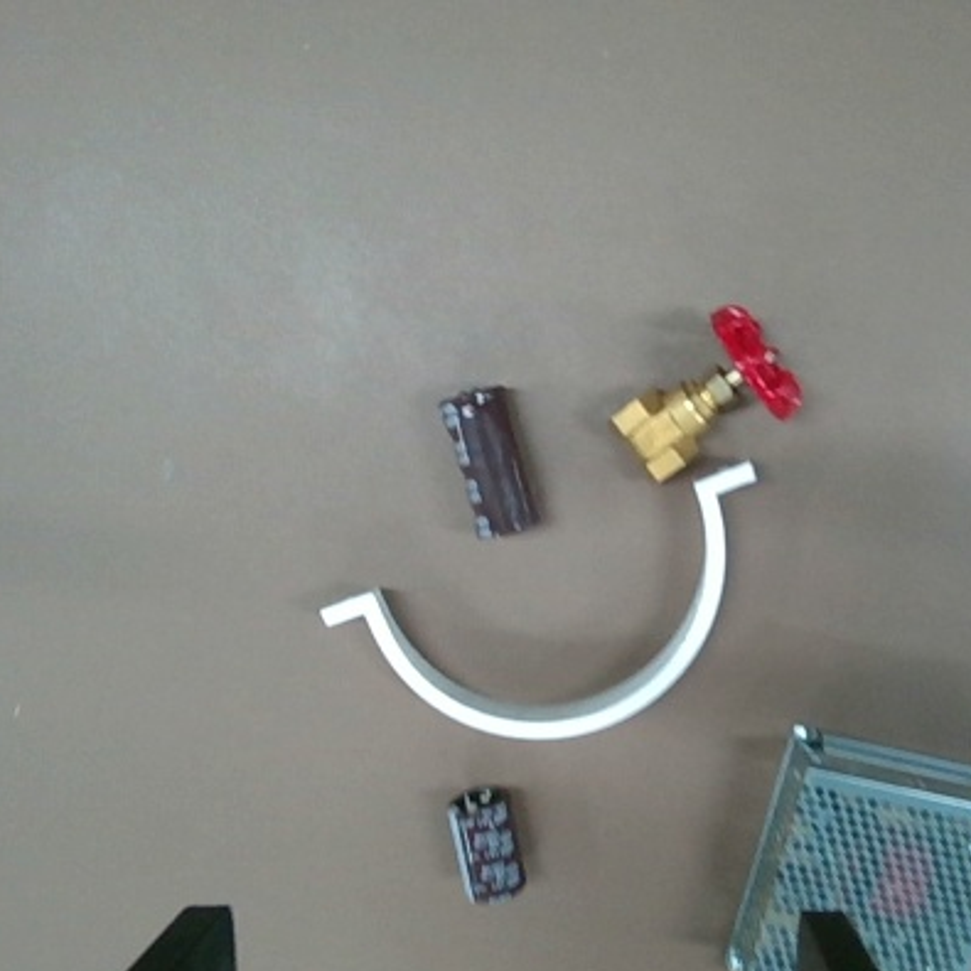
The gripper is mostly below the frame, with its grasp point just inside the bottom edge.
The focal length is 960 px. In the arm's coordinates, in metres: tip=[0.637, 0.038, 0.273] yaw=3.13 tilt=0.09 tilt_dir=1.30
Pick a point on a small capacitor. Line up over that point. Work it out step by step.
Small capacitor: at (487, 846)
Where the gripper would land: (568, 626)
Offset right in the image ~ -0.038 m
Offset up in the image ~ -0.099 m
Image right, in the arm's axes = (cos(yaw), sin(yaw)) = (cos(3.13), sin(3.13)) = (-1.000, 0.012)
Image up, in the arm's axes = (-sin(yaw), cos(yaw)) = (-0.012, -1.000)
Move = offset right * image right + offset up * image up = -0.038 * (-1.000, 0.012) + (-0.099) * (-0.012, -1.000) = (0.039, 0.099) m
New position = tip + move = (0.637, 0.038) + (0.039, 0.099) = (0.676, 0.137) m
Length of the move = sqrt(0.039**2 + 0.099**2) = 0.106 m
Lined up before the move (within 0.02 m)? 0.106 >= 0.02, so no
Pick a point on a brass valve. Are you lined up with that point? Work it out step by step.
Brass valve: at (711, 414)
Where the gripper would land: (568, 626)
Offset right in the image ~ 0.063 m
Offset up in the image ~ 0.095 m
Image right, in the arm's axes = (cos(yaw), sin(yaw)) = (cos(3.13), sin(3.13)) = (-1.000, 0.012)
Image up, in the arm's axes = (-sin(yaw), cos(yaw)) = (-0.012, -1.000)
Move = offset right * image right + offset up * image up = 0.063 * (-1.000, 0.012) + 0.095 * (-0.012, -1.000) = (-0.064, -0.094) m
New position = tip + move = (0.637, 0.038) + (-0.064, -0.094) = (0.573, -0.056) m
Length of the move = sqrt((-0.064)**2 + (-0.094)**2) = 0.114 m
Lined up (within 0.02 m)? 0.114 >= 0.02, so no
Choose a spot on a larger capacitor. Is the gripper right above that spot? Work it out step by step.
Larger capacitor: at (487, 463)
Where the gripper would land: (568, 626)
Offset right in the image ~ -0.031 m
Offset up in the image ~ 0.076 m
Image right, in the arm's axes = (cos(yaw), sin(yaw)) = (cos(3.13), sin(3.13)) = (-1.000, 0.012)
Image up, in the arm's axes = (-sin(yaw), cos(yaw)) = (-0.012, -1.000)
Move = offset right * image right + offset up * image up = -0.031 * (-1.000, 0.012) + 0.076 * (-0.012, -1.000) = (0.030, -0.076) m
New position = tip + move = (0.637, 0.038) + (0.030, -0.076) = (0.667, -0.038) m
Length of the move = sqrt(0.030**2 + (-0.076)**2) = 0.082 m
Lined up (within 0.02 m)? 0.082 >= 0.02, so no
